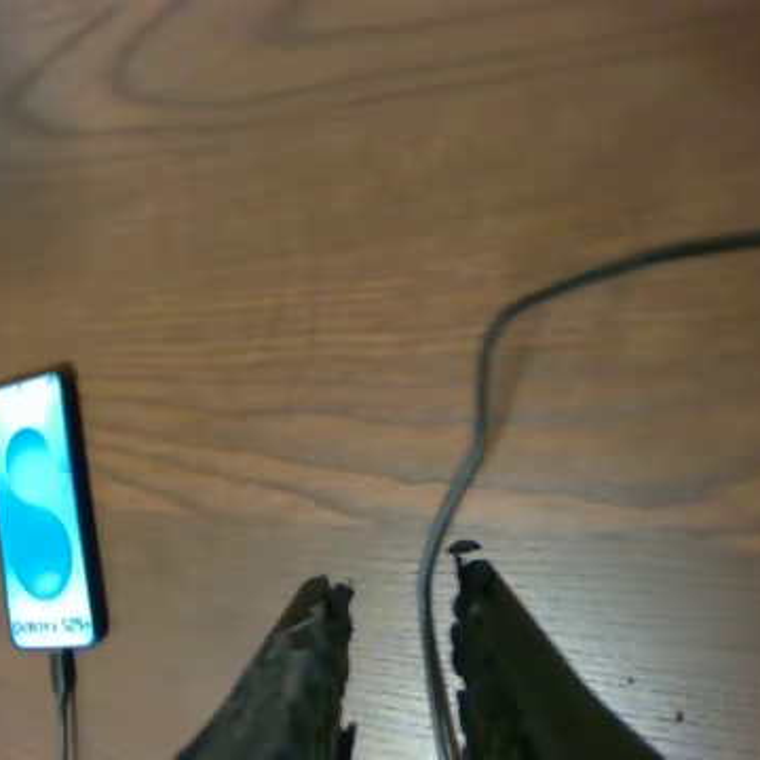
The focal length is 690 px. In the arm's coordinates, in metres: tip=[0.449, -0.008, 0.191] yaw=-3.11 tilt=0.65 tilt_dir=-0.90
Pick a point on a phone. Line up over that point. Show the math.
Phone: pixel (32, 414)
Going straight down, the gripper lands at: (582, 499)
Error right in the picture ~ -0.309 m
Error up in the picture ~ 0.036 m
Picture right, in the arm's axes = (cos(yaw), sin(yaw)) = (cos(-3.11), sin(-3.11)) = (-1.000, -0.032)
Picture up, in the arm's axes = (-sin(yaw), cos(yaw)) = (0.032, -1.000)
Move = error right * picture right + error up * picture up = -0.309 * (-1.000, -0.032) + 0.036 * (0.032, -1.000) = (0.310, -0.026) m
New position = tip + move = (0.449, -0.008) + (0.310, -0.026) = (0.759, -0.034) m
Distance to move = sqrt(0.310**2 + (-0.026)**2) = 0.311 m
Already lined up (within 0.02 m)? 0.311 >= 0.02, so no
